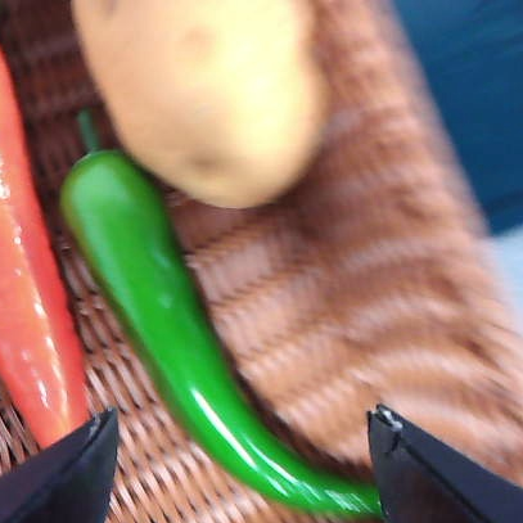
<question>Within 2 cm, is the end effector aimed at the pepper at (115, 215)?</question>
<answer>nope</answer>
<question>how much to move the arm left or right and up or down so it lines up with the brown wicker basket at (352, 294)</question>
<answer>right 3.9 cm / up 0.2 cm</answer>
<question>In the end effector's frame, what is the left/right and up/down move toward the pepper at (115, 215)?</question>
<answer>left 4.2 cm / up 3.4 cm</answer>
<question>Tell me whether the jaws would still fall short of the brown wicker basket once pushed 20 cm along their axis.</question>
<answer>nope</answer>
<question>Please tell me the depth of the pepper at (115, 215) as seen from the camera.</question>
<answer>about 18.8 cm</answer>
